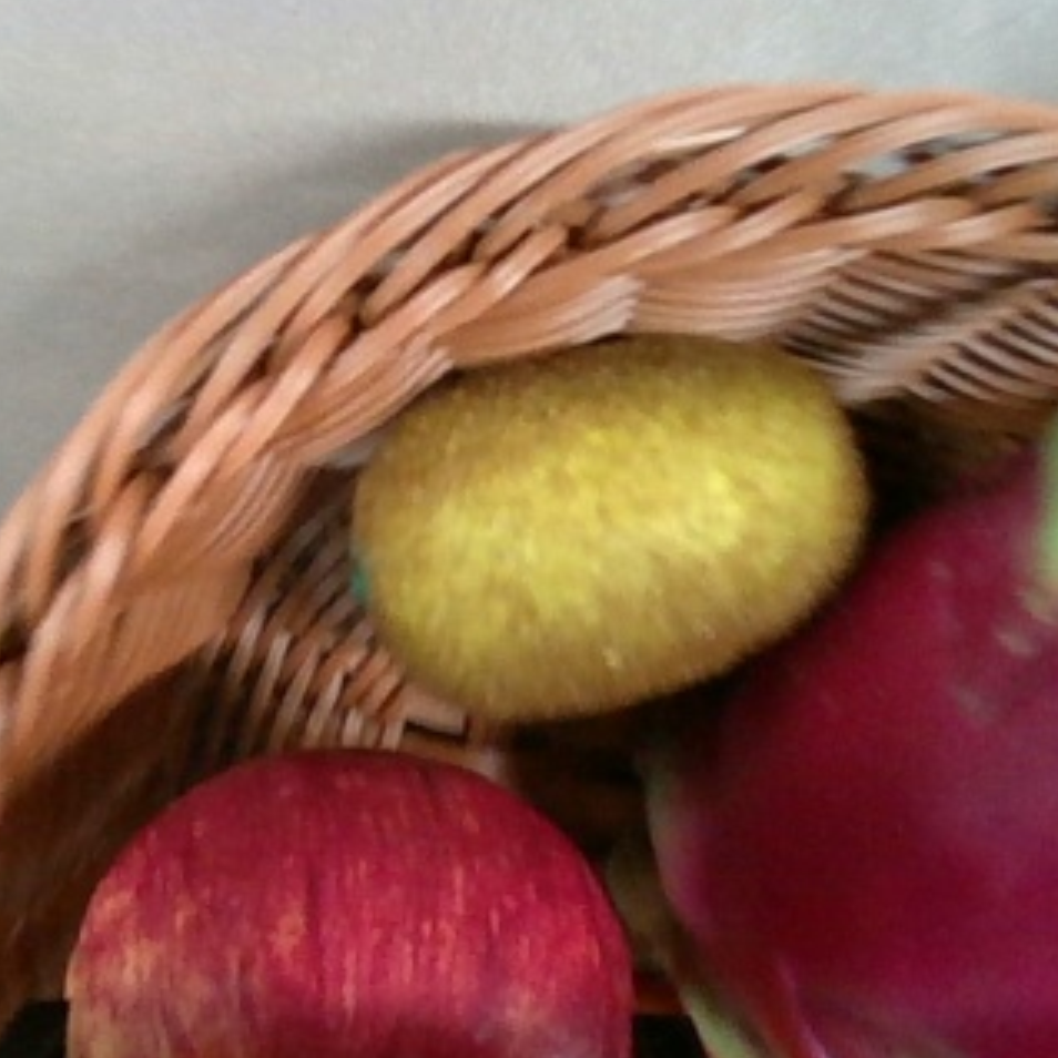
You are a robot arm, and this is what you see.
In image pixels, stepping by dx = x of the kiwi at [610, 524] minus x of the red apple at [344, 1046] moves you which way, left or right? -> right
Reading the image from its top edge downward, does the red apple at [344, 1046] come after the kiwi at [610, 524]? -> yes
Which vertical line of a 3x3 composition grid lies closer to the red apple at [344, 1046]: right or left? -> left
To slide the wicker basket at [357, 311] toward the centre of the photo, which side of it should I push, right or left? -> left
